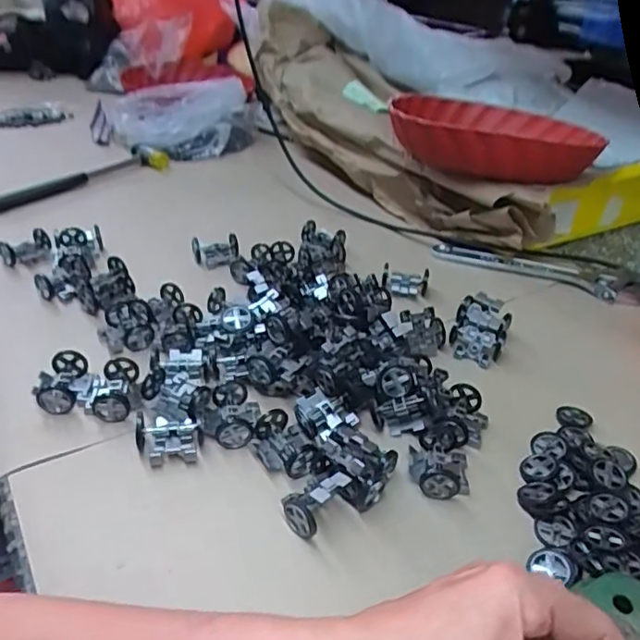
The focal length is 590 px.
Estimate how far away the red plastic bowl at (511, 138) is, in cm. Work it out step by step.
Edges: (389, 111), (604, 150)
Physical size: about 25.6 cm
Size in pixels = sqrt((604 - 389)^2 + (150 - 111)^2) = 219 px
Distance = focal length * physical size / size in pixels = 590 * 25.6 / 219 = 69.0 cm
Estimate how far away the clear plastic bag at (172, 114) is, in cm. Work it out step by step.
Edges: (90, 132), (253, 114)
Physical size: about 26.9 cm
Size in pixels = sqrt((253 - 90)^2 + (132 - 114)^2) = 164 px
Distance = focal length * physical size / size in pixels = 590 * 26.9 / 164 = 96.8 cm
